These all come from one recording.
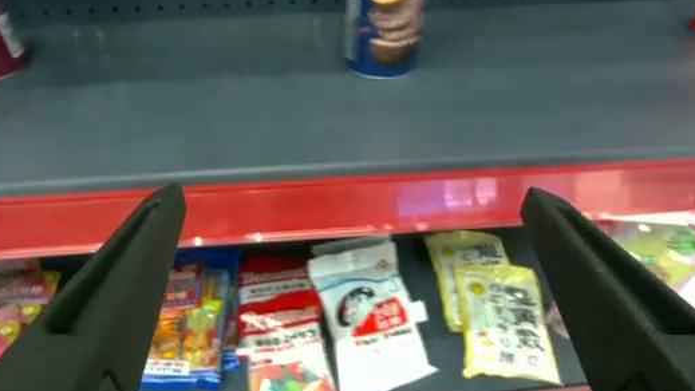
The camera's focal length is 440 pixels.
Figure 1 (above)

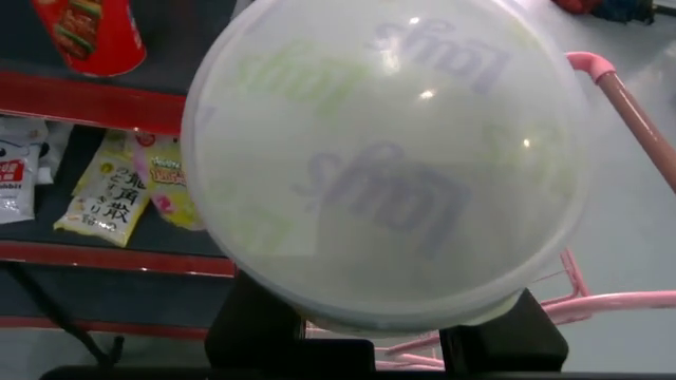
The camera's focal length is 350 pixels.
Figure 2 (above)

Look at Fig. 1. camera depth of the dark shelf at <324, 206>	11.6 in
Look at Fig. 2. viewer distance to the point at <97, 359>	37.9 in
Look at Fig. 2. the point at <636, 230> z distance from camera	65.2 in
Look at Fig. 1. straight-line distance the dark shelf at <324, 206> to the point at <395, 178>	2.0 in
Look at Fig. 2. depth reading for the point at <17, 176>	25.4 in
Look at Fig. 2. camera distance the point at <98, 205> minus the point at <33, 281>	-12.0 in
